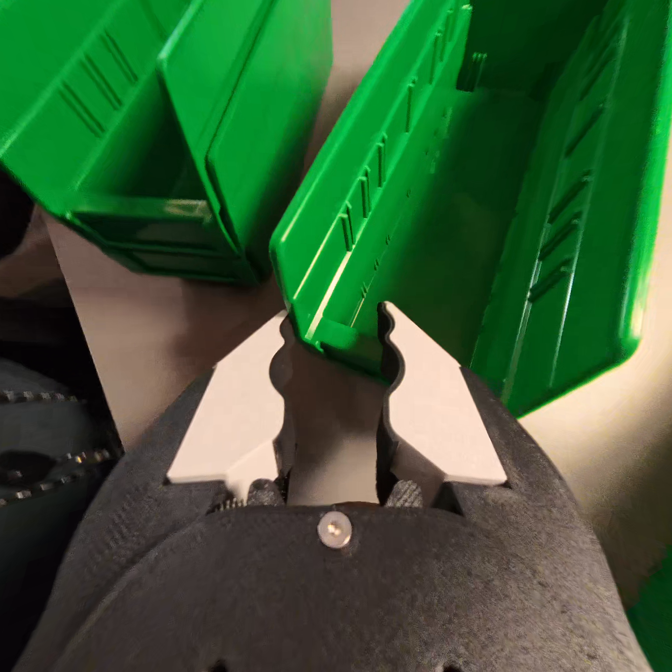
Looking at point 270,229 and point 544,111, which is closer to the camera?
point 270,229

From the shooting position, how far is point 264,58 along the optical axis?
0.478 feet

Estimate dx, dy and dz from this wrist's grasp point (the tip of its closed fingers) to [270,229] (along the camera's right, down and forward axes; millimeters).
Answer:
(-42, -57, 35)

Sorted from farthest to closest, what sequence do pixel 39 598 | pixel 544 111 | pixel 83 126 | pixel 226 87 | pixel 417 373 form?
pixel 544 111
pixel 39 598
pixel 83 126
pixel 226 87
pixel 417 373

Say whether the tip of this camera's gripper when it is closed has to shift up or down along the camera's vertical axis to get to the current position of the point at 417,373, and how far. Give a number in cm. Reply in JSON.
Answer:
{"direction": "down", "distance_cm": 2.7}

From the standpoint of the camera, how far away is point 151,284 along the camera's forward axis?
226 millimetres

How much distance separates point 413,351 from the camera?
0.335ft

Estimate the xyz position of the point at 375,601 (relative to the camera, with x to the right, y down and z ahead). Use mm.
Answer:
(6, 40, 43)

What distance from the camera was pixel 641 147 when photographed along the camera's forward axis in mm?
93

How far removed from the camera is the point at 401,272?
19.5 centimetres

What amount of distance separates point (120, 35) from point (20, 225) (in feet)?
0.915

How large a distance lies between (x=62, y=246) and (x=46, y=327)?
0.093 m

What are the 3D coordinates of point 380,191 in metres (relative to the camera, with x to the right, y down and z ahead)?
(0.025, -0.082, 0.160)

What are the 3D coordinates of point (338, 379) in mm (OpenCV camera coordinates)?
(2, 28, 178)

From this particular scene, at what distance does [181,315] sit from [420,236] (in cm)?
18.5

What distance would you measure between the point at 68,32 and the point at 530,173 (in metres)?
0.277

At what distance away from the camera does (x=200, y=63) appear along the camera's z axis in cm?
10.3

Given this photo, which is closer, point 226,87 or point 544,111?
point 226,87

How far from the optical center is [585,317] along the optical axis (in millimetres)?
87

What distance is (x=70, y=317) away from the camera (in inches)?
12.61

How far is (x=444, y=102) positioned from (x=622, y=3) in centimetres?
9.5

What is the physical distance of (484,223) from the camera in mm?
200

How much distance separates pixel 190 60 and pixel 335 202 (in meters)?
0.067

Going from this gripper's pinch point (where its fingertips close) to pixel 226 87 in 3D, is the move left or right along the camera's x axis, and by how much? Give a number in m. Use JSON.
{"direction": "left", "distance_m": 0.046}

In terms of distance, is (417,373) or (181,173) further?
(181,173)

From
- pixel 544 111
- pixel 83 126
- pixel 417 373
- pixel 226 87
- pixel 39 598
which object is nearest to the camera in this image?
pixel 417 373

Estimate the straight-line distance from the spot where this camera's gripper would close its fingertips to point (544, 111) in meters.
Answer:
0.239
